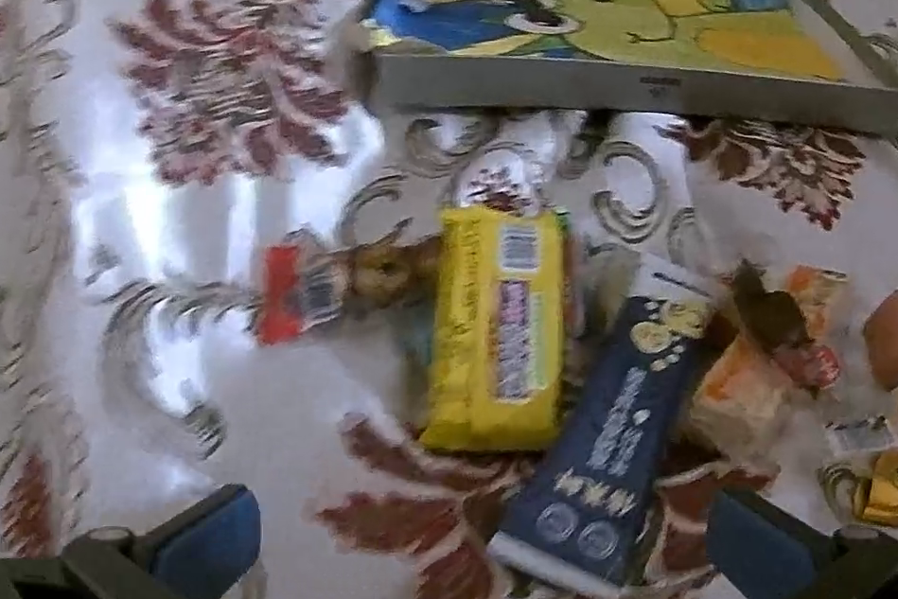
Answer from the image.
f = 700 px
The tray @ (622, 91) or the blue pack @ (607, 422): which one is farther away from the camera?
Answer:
tray
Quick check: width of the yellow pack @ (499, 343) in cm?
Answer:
5.4
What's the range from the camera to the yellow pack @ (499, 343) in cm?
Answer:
27.9
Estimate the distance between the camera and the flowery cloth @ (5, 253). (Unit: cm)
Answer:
25.9
